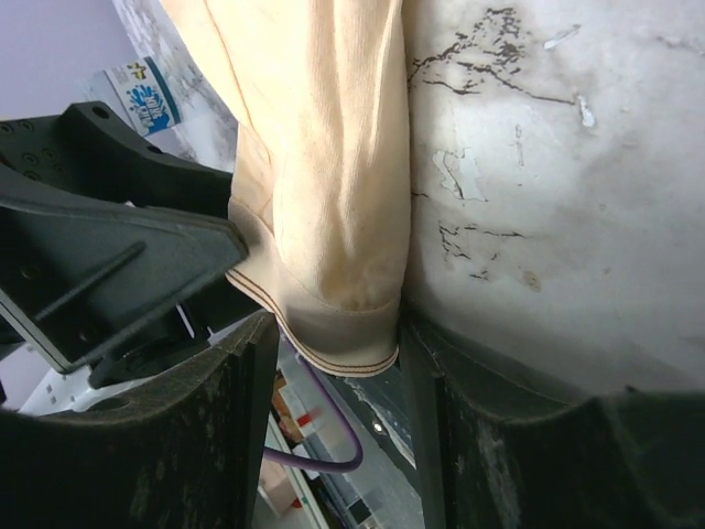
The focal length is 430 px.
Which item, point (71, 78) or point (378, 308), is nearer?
point (378, 308)

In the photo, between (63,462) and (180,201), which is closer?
(63,462)

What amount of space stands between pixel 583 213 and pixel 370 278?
60 mm

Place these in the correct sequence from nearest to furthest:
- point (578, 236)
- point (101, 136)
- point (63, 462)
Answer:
point (63, 462), point (578, 236), point (101, 136)

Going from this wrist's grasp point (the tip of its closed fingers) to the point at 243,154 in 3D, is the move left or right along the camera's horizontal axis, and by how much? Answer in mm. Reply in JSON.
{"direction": "left", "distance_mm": 32}

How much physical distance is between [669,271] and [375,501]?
1.835 feet

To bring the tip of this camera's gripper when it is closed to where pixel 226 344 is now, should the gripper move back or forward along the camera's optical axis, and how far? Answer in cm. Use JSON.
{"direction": "back", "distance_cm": 3.6}

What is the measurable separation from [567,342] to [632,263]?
2.6cm

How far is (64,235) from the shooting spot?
0.506 ft

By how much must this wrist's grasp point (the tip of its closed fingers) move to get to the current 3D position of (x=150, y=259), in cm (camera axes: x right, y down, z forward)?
(-6.7, -2.2, 0.4)

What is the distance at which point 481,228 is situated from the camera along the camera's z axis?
91 mm

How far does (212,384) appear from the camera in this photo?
0.285 ft

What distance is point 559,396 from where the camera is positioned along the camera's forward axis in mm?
95

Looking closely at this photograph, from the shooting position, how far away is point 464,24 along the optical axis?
2.73 inches

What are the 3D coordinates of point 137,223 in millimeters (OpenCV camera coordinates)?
(-75, -15, 148)

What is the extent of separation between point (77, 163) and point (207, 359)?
15.7cm

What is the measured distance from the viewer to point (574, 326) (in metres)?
0.080

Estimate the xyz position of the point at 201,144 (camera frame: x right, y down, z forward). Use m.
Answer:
(-0.140, -0.111, 0.389)

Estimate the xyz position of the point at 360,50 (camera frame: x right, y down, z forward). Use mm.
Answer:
(1, -40, 78)

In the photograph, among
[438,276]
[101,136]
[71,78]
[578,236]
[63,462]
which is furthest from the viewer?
[71,78]

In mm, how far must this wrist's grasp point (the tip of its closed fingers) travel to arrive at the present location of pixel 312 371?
298

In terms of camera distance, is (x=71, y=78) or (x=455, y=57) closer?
(x=455, y=57)

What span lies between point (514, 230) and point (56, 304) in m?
0.158

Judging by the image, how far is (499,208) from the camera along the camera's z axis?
0.273 ft

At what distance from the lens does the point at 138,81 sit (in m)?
0.382

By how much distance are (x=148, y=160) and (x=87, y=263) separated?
0.064 meters

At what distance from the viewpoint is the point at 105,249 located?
154 mm
